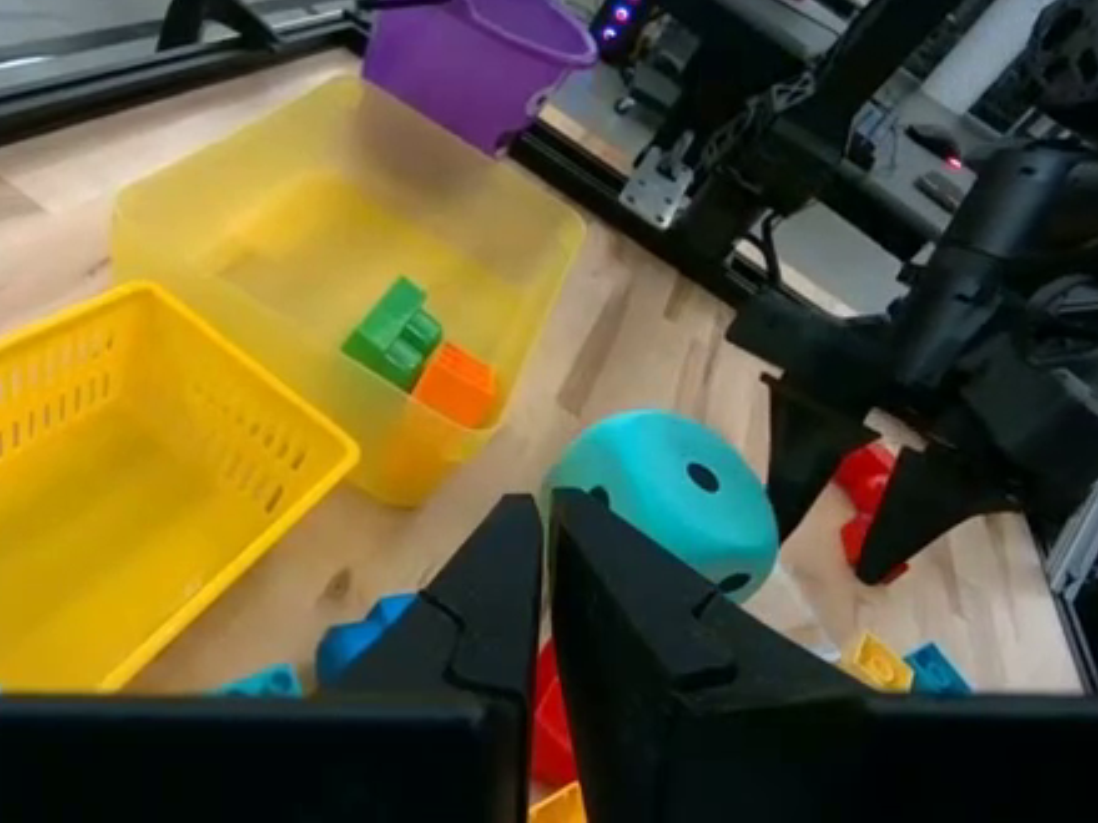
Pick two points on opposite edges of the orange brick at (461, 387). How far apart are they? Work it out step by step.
Physical span ≈ 3.3 cm
Edge pixels: (427, 367), (492, 405)
Apparent span = √((492 - 427)² + (405 - 367)²) = 75 px
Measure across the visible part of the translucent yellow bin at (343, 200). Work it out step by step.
Physical span ≈ 19.4 cm
Edge pixels: (228, 138), (510, 387)
Apparent span = √((510 - 228)² + (387 - 138)²) = 376 px
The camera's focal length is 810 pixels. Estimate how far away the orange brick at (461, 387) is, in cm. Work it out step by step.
Depth = focal length · physical span / apparent span = 810 · 3.3 / 75 = 35.6 cm
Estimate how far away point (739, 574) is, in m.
0.327
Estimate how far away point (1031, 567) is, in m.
0.633
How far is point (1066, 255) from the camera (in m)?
0.321
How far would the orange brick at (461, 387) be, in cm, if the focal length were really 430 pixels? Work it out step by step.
Depth = focal length · physical span / apparent span = 430 · 3.3 / 75 = 18.9 cm
